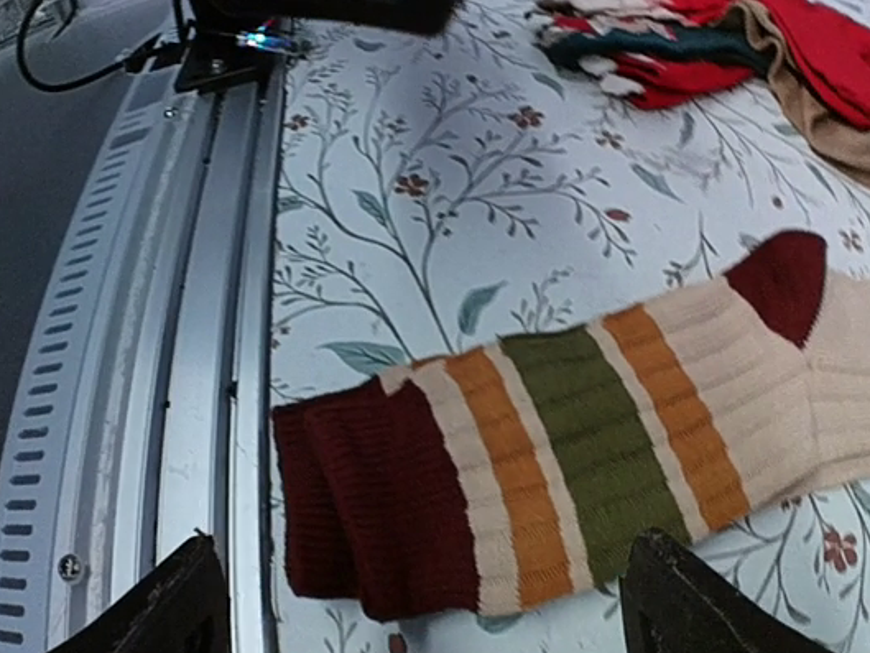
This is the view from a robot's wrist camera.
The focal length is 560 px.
To center on the slotted metal rail @ (x=203, y=316), the arm must translate left.
Counting only the direction the gripper points, the slotted metal rail @ (x=203, y=316) is ahead of the jaw tips by 13.8 centimeters.
